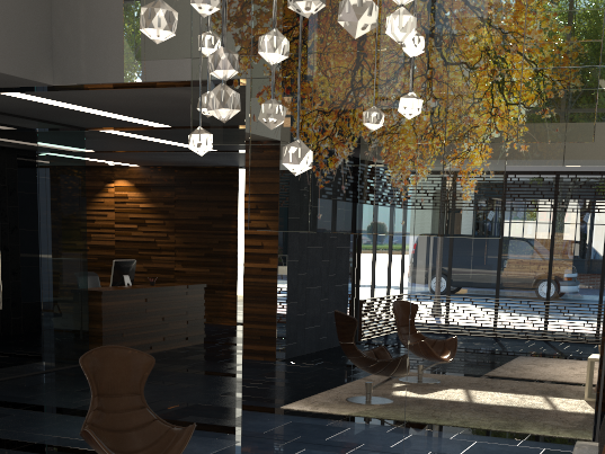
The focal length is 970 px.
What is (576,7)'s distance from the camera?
603cm

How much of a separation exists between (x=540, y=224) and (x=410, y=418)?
1711 millimetres

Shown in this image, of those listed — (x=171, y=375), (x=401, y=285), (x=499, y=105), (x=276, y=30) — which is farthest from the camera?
(x=171, y=375)

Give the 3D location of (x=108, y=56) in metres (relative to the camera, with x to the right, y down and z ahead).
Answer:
(-1.57, -1.33, 8.40)

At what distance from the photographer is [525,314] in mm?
6991

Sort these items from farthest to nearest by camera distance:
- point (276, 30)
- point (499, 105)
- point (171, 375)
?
1. point (171, 375)
2. point (499, 105)
3. point (276, 30)

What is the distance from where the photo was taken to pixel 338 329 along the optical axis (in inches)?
297

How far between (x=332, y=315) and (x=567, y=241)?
184 centimetres

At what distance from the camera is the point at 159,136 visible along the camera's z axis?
12.9 meters

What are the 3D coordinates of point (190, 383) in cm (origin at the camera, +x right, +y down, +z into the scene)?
(-123, 171, 1065)

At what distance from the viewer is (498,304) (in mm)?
7067

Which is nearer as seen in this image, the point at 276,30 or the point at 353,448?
the point at 276,30

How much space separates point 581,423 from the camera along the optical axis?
680 cm

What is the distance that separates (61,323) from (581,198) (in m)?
6.78

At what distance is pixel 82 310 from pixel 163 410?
10.9 ft

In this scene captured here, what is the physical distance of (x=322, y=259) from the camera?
300 inches

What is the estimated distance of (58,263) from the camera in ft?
37.7

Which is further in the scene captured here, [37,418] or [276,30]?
[37,418]

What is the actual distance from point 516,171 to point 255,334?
2.38 m

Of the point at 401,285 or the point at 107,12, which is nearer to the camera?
the point at 401,285

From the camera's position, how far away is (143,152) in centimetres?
1548

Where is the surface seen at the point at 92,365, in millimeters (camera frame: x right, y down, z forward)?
(-1281, 838, 5922)

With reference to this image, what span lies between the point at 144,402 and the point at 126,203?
510 inches
